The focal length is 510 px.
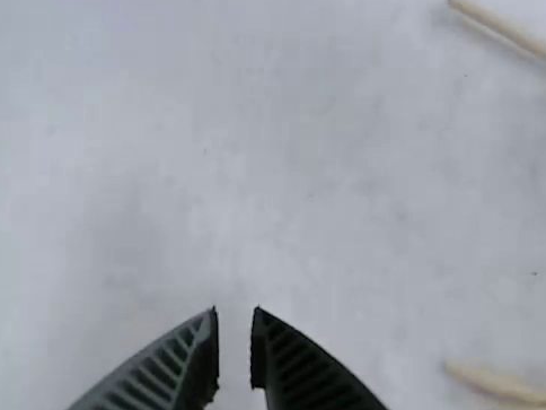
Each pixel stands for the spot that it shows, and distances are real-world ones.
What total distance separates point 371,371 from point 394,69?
0.112 metres

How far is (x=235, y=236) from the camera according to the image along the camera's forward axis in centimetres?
19.4

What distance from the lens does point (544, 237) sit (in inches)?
6.41

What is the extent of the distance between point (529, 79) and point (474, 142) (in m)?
0.029

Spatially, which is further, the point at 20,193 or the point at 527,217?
the point at 20,193

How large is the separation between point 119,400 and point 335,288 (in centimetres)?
9.6

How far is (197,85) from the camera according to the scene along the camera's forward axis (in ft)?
0.747

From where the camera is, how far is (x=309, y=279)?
0.179m

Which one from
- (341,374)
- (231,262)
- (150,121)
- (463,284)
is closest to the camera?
(341,374)

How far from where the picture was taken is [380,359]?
16.2cm

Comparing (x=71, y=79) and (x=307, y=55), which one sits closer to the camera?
(x=307, y=55)

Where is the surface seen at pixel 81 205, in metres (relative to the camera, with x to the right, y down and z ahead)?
(-0.085, 0.000, 0.222)

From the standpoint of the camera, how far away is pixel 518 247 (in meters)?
0.164

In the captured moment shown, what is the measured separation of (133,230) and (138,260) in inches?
0.53

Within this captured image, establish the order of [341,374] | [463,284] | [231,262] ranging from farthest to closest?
[231,262]
[463,284]
[341,374]

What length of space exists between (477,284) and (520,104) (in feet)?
0.213

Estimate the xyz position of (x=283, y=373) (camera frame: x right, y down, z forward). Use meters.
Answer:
(0.002, 0.035, 0.106)

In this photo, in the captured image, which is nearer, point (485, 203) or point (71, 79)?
point (485, 203)

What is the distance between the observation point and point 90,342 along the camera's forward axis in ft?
0.641

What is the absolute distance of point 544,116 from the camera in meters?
0.177

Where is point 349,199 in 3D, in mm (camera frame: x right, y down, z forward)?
(27, -2, 186)

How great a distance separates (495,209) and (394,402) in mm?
70

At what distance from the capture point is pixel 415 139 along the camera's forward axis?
18.8cm
